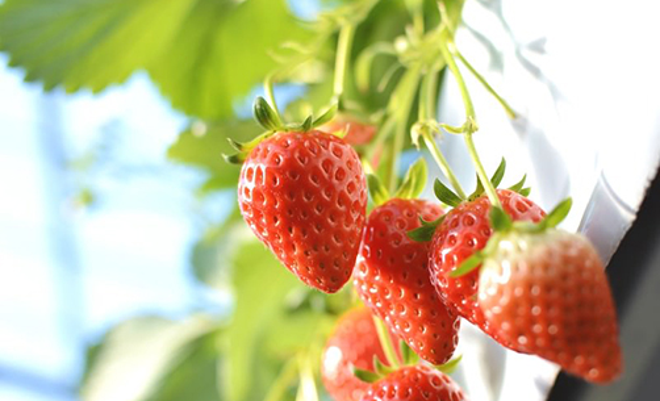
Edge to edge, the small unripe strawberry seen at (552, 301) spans 26 millimetres.
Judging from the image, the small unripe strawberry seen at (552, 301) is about 38 millimetres long.
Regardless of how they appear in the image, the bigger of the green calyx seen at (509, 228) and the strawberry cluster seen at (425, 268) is the strawberry cluster.
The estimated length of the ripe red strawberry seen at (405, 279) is 42 millimetres.
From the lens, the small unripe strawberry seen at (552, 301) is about 299 millimetres away.
